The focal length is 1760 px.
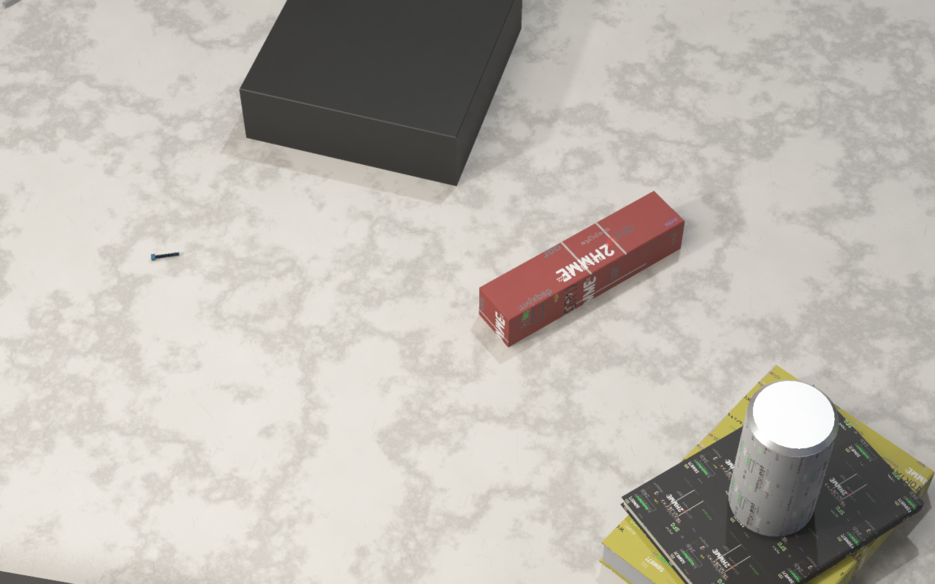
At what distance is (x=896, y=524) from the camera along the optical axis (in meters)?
1.355

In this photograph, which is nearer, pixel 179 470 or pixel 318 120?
pixel 179 470

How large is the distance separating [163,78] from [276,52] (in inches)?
5.42

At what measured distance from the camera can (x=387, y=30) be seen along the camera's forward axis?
1.640 metres

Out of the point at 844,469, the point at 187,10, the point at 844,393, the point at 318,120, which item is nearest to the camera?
the point at 844,469

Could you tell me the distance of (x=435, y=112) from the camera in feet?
5.167

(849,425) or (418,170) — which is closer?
(849,425)

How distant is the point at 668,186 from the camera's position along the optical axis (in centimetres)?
160.9

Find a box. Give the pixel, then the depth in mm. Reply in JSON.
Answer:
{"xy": [580, 268], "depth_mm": 1500}

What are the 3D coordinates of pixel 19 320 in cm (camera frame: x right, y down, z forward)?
(-38.7, 2.5, 151.5)

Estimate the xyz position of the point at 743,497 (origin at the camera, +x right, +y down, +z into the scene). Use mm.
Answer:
(207, 154, 1314)

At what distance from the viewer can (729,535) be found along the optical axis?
1.338 metres

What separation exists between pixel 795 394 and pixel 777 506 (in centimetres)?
9.0

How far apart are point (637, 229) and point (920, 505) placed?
13.52 inches

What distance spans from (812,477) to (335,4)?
67.6 cm

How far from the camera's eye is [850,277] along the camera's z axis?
5.067 ft

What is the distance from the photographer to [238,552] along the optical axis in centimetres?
137.6

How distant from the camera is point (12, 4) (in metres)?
1.754
